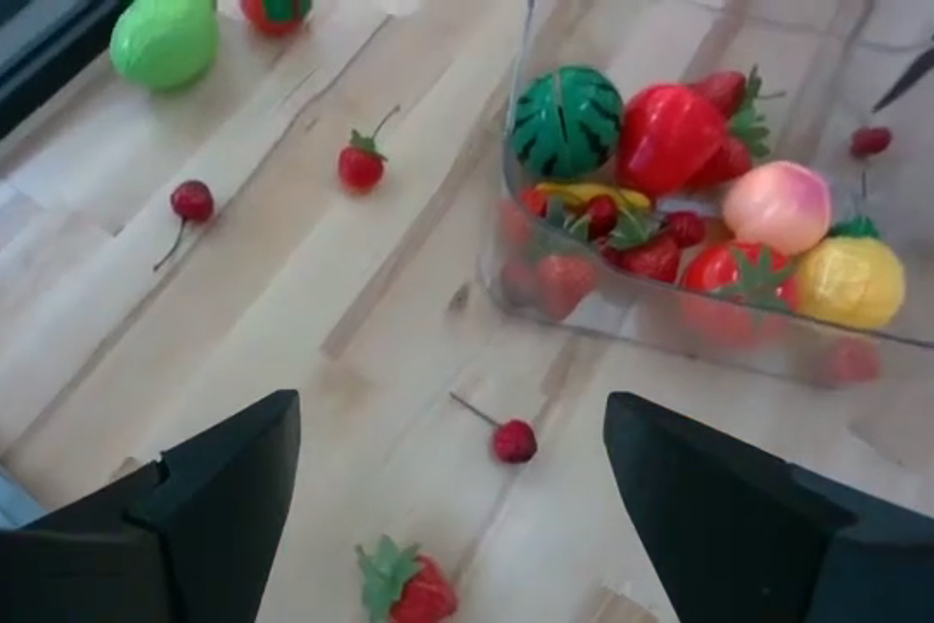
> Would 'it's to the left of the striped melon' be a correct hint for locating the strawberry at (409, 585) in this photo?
yes
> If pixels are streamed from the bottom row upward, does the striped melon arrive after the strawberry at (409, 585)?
yes
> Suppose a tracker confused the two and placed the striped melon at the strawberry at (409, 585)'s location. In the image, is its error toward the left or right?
left
